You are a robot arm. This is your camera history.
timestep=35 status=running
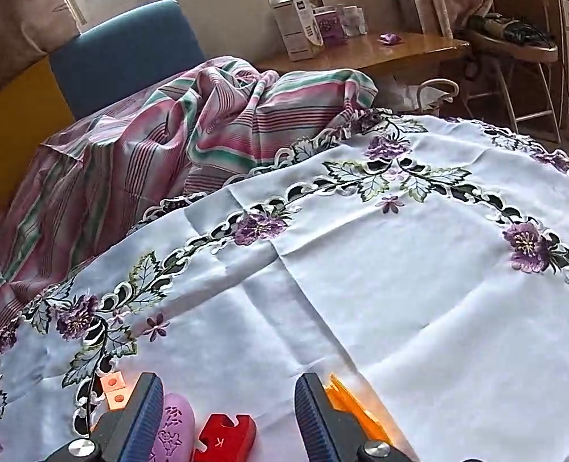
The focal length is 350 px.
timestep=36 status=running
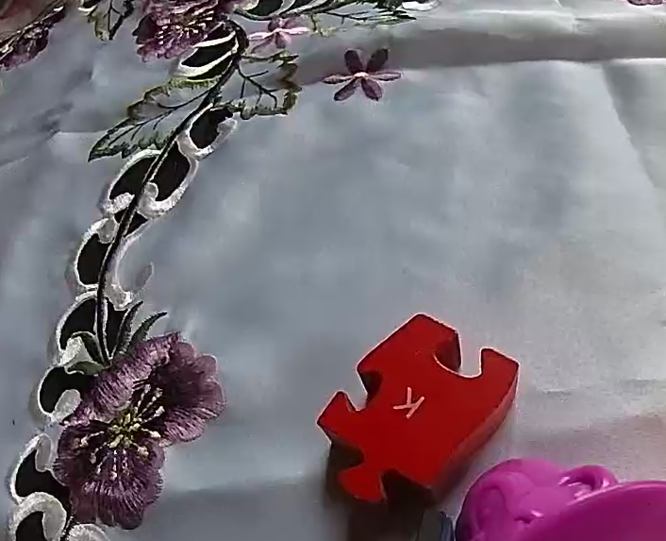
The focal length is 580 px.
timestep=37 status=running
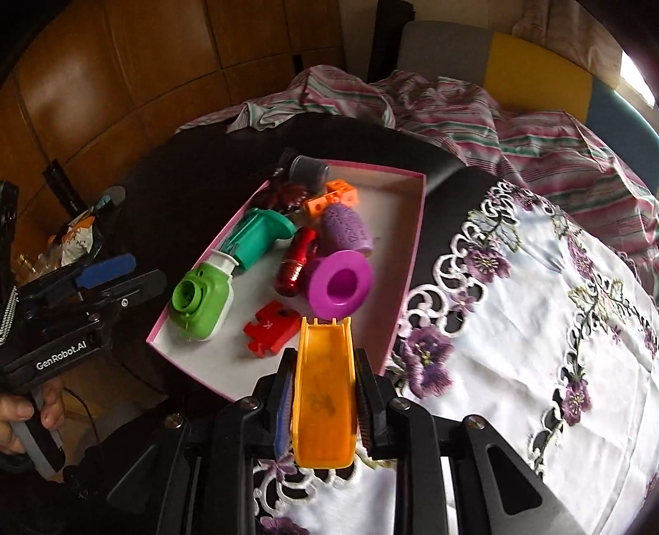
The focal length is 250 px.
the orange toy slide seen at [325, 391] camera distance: 101 mm.
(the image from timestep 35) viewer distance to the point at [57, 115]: 732 mm.
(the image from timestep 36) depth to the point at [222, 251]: 185 mm.
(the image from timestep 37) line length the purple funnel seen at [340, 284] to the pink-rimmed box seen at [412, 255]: 66 mm.
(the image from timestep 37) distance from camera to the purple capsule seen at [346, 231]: 229 mm.
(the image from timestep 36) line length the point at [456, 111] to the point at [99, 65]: 193 mm.
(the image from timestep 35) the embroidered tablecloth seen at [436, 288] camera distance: 265 mm.
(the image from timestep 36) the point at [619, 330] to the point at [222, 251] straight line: 122 mm.
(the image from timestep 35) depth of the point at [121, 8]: 911 mm.
